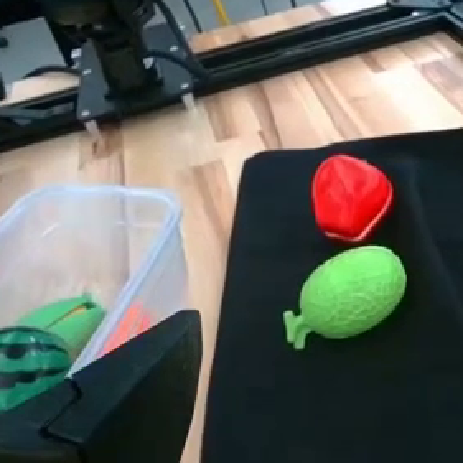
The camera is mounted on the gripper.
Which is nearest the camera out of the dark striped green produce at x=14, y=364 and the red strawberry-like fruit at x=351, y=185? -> dark striped green produce
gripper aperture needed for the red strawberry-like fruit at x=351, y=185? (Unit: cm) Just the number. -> 5.3
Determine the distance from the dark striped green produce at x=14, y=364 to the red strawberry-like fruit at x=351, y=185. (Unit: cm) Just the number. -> 23.1
